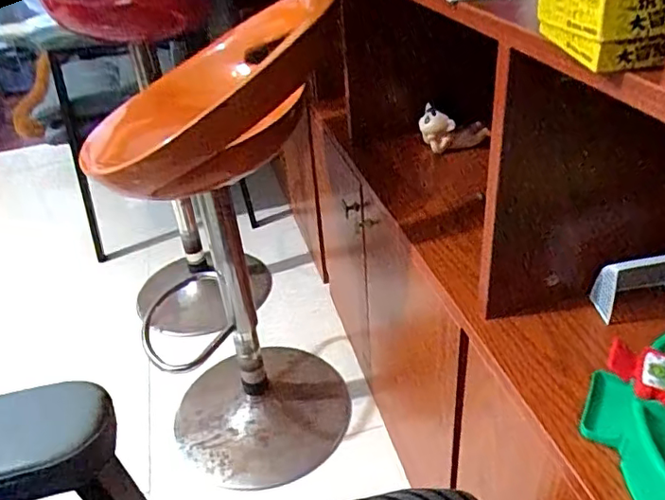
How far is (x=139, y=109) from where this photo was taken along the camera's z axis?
35.45 inches

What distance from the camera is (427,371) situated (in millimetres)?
1225

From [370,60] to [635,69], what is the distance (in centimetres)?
57.2

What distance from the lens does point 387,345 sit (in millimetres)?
1281

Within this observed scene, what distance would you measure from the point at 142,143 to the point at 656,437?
877mm

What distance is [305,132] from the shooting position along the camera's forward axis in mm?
1387

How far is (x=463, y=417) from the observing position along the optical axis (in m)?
0.715

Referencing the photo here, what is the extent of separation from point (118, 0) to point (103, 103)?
45.9 centimetres

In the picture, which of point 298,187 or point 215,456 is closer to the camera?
point 215,456

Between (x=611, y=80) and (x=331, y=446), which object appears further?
(x=331, y=446)

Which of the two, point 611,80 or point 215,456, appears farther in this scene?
point 215,456

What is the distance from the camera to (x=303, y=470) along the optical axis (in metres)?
1.091

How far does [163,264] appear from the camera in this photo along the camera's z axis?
1.683 metres

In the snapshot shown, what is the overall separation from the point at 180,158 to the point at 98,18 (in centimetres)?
63.9

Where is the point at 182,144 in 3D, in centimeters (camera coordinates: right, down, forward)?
(-17.8, -12.5, 66.4)

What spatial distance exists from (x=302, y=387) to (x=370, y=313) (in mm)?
228

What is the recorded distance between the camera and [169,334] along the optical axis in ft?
4.789

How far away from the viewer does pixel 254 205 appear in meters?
1.860

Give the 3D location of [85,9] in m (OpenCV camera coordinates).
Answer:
(-0.513, -0.498, 1.159)

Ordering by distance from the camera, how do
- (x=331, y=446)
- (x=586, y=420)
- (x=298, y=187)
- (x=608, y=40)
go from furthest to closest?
1. (x=298, y=187)
2. (x=331, y=446)
3. (x=586, y=420)
4. (x=608, y=40)

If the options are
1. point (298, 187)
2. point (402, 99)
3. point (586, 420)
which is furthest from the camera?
point (298, 187)

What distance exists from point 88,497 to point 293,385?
86.4 centimetres

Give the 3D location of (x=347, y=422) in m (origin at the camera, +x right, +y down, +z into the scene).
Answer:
(0.031, 0.356, 1.178)
